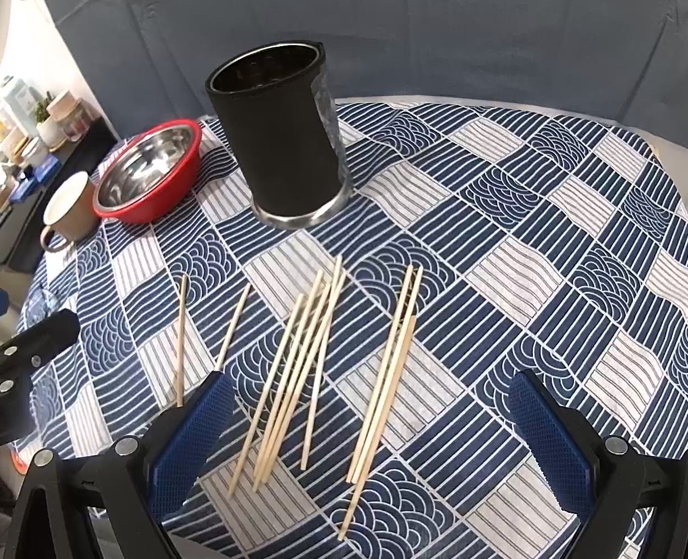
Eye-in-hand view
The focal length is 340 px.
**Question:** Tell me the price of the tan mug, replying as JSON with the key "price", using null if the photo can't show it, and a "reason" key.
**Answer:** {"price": null, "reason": "The photo can't show what the mug cost."}

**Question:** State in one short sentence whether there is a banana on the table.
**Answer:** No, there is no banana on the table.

**Question:** Where along the depth axis is the holder at (279, 131), counting from the camera? Report lengths in cm. Format: JSON
**Answer:** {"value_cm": 26.0}

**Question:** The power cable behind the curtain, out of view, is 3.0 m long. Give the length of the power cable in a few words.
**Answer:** 3.0 m

**Question:** Length of the straight line joining the spot at (145, 298) and the spot at (232, 316)? Report lengths in cm. Format: JSON
**Answer:** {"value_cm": 12.4}

**Question:** The spot at (232, 316) closer than 20 centimetres to the lens? Format: JSON
**Answer:** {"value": false}

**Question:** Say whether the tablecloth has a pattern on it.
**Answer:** Yes, it does.

